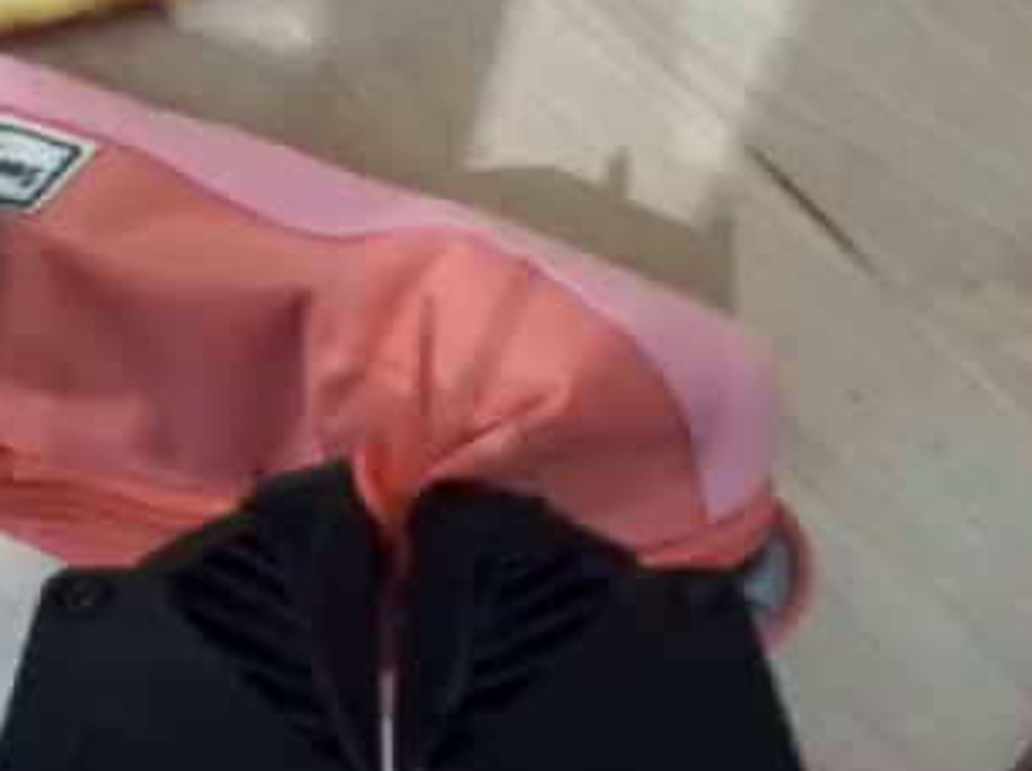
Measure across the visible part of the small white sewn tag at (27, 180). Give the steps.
Physical size ≈ 1.8 cm
Endpoints: (22, 212), (37, 125)
Size in pixels = √((37 − 22)² + (212 − 125)²) = 88 px
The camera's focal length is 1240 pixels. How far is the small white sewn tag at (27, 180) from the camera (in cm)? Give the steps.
Distance = focal length × physical size / size in pixels = 1240 × 1.8 / 88 = 25.4 cm
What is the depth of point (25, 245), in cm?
23.2
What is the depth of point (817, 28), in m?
0.244
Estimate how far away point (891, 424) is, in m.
0.268
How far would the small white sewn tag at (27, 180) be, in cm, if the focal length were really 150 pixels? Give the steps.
Distance = focal length × physical size / size in pixels = 150 × 1.8 / 88 = 3.1 cm
